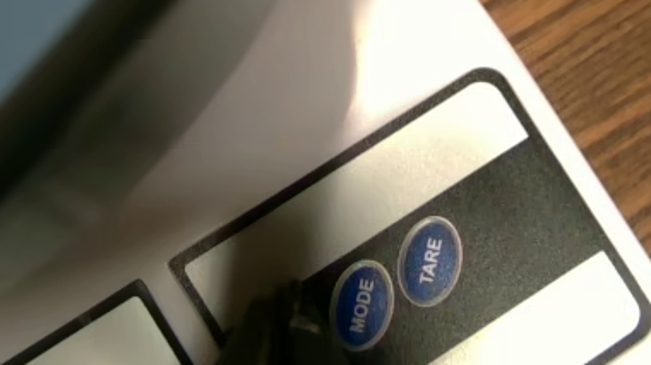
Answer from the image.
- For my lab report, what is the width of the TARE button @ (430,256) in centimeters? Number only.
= 1.1
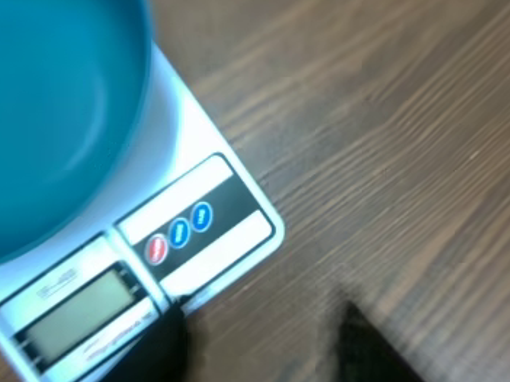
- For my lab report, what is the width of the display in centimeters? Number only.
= 2.1
